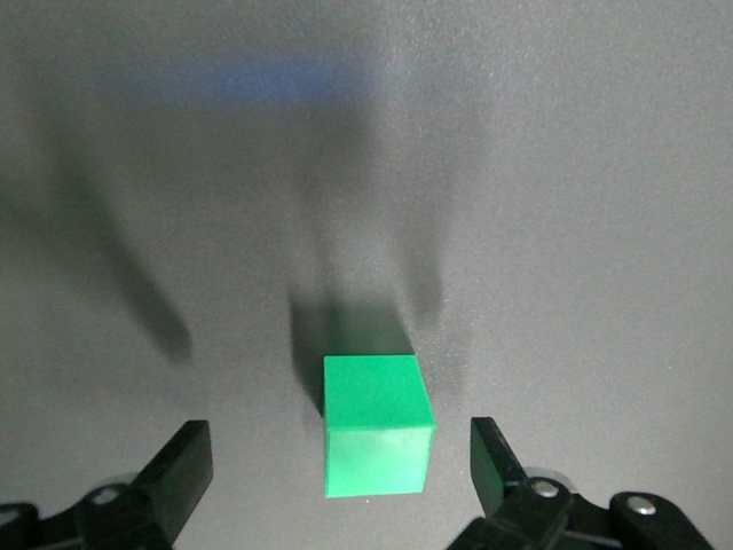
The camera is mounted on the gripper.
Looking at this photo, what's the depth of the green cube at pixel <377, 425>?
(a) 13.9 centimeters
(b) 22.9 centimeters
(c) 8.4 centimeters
a
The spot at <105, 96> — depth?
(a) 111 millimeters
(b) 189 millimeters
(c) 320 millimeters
a
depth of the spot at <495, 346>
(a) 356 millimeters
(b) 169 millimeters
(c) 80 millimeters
b
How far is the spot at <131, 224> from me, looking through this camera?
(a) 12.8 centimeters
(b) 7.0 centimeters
a
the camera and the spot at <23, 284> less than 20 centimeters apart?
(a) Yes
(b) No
a
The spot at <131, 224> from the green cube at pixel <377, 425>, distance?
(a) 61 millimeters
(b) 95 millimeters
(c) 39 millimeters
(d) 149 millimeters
b
